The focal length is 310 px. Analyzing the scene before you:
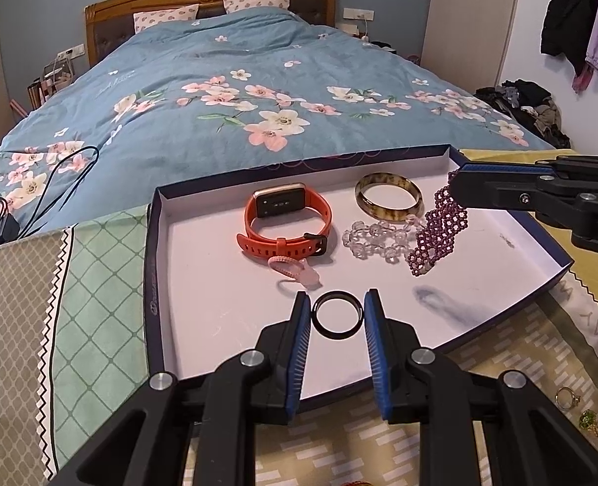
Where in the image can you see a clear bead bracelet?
(377, 238)

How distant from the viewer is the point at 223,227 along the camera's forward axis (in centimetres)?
24.0

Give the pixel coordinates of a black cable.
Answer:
(8, 230)

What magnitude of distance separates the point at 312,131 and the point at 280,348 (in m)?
0.47

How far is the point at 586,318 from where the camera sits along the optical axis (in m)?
0.16

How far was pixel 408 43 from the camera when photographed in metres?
2.05

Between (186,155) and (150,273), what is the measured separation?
299 mm

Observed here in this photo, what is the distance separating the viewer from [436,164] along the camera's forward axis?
0.30m

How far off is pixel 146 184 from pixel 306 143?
0.26 m

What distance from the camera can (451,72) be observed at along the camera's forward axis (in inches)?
73.24

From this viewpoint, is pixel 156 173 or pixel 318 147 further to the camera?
pixel 318 147

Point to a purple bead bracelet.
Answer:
(437, 230)

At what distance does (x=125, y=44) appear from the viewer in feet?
4.18

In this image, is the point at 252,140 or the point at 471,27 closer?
the point at 252,140

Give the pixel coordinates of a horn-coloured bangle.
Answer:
(390, 198)

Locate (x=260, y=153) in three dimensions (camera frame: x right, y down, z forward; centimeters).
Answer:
(-5.9, -13.4, 44.4)

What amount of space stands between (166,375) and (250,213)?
164mm

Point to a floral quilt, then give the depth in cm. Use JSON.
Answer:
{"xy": [234, 102], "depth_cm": 56.1}

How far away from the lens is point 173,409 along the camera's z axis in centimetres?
6.6

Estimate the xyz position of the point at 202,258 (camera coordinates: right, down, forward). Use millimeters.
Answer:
(-72, 12, 219)

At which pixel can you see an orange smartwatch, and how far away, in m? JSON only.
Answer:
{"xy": [283, 213], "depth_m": 0.251}

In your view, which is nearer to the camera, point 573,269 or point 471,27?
point 573,269

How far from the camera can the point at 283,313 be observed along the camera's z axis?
189mm
